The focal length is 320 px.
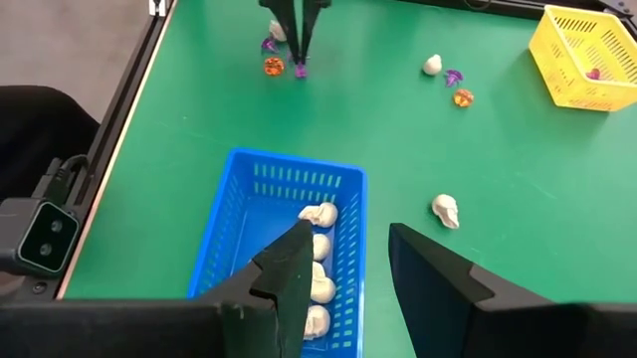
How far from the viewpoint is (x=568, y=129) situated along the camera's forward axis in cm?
41.1

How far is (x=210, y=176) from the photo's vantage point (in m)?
0.309

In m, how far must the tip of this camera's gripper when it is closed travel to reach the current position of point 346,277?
0.143

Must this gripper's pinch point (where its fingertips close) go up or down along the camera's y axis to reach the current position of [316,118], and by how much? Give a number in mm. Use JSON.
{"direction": "up", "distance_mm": 88}

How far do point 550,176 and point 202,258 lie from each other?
1.241 ft

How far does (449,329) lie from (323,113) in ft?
1.054

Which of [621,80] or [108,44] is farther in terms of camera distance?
[108,44]

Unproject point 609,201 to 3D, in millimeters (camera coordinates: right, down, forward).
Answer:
(325, 23, 362)

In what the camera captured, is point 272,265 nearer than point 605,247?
Yes

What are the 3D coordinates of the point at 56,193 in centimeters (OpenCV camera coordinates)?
(-20.9, 1.0, 25.2)

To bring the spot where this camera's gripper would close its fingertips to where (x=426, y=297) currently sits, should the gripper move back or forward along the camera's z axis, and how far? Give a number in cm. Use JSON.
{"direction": "back", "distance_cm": 3.5}

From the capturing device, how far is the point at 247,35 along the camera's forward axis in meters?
0.417

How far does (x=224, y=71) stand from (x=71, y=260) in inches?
9.64

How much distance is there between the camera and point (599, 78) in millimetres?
463

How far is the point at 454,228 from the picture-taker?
308 mm

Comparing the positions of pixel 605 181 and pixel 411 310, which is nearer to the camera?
pixel 411 310

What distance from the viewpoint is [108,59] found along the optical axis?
4.864 ft

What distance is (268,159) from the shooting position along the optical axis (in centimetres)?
26.3

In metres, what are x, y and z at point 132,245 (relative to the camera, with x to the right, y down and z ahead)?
(-0.158, 0.054, 0.268)

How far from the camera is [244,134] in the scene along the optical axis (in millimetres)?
338

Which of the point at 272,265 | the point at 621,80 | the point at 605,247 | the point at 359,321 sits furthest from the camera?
the point at 621,80

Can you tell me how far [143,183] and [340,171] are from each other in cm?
18.3

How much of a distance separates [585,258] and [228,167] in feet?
1.166

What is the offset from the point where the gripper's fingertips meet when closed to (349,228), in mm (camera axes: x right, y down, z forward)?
(12, 19, 150)

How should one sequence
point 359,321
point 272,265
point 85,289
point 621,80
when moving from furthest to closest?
point 621,80 → point 85,289 → point 359,321 → point 272,265

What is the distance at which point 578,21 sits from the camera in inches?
18.27

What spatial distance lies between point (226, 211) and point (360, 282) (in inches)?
4.45
